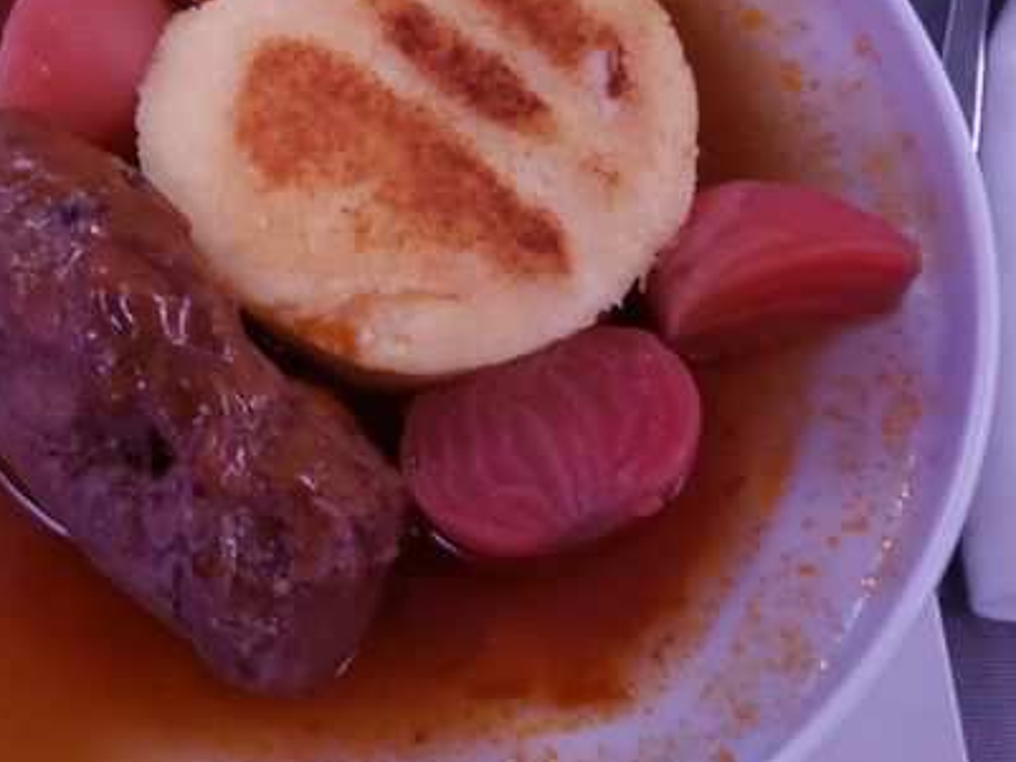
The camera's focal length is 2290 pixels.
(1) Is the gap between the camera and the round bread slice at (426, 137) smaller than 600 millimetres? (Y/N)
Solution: Y
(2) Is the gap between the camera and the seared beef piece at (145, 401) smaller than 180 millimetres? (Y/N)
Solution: N
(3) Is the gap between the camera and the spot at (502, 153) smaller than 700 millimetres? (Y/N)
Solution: Y
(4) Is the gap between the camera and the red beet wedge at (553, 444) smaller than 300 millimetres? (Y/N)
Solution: N
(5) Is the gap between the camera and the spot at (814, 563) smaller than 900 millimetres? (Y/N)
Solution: Y
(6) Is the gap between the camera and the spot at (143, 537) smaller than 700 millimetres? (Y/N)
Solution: Y
